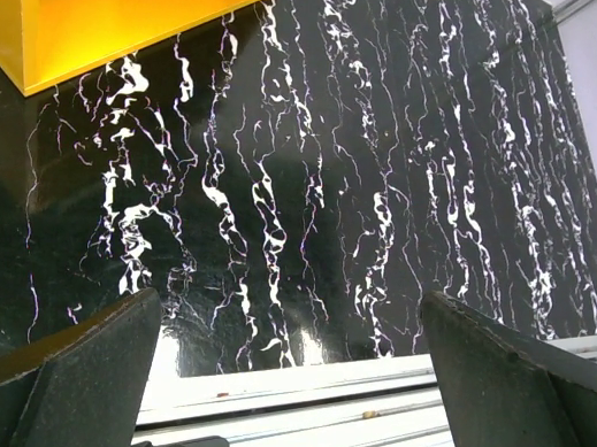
Is the spot at pixel (372, 352) set back farther from the camera than the spot at pixel (59, 114)?
yes

Kindly provide the distance between the spot at pixel (146, 152) and the spot at pixel (431, 369). In cm, please. Answer in a sentence.
The spot at pixel (431, 369) lies at a distance from the spot at pixel (146, 152) of about 40.5 cm.

I wonder if the spot at pixel (367, 68) is further away from the camera than the spot at pixel (146, 152).
yes

Is the spot at pixel (431, 369) less than 100 cm out from the lens?
yes

Camera-to-spot at pixel (303, 214) range (cm)? Answer in a sentence.
The z-distance from the camera to the spot at pixel (303, 214) is 50.1 cm.

I want to know how far the spot at pixel (154, 252) is from the camera. In cm, please. Answer in a sentence.
In camera coordinates, the spot at pixel (154, 252) has a depth of 40.8 cm.

dist the spot at pixel (303, 214) to the spot at pixel (372, 352) (cm)? Answer in a sentence.
The real-world distance between the spot at pixel (303, 214) and the spot at pixel (372, 352) is approximately 17.3 cm.

